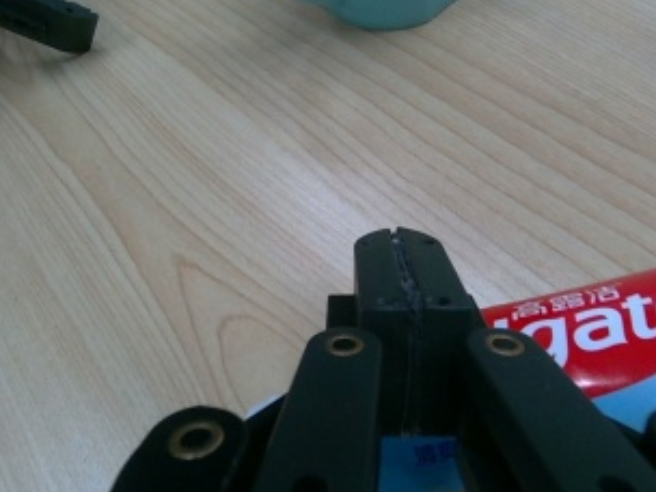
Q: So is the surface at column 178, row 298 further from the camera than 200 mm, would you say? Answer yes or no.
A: No
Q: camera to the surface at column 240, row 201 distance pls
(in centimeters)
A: 17.2 cm
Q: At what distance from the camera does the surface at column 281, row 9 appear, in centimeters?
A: 21.9 cm
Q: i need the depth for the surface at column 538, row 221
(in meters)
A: 0.145 m
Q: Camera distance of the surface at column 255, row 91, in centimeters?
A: 19.8 cm
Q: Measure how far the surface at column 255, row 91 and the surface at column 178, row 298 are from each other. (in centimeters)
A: 9.3 cm
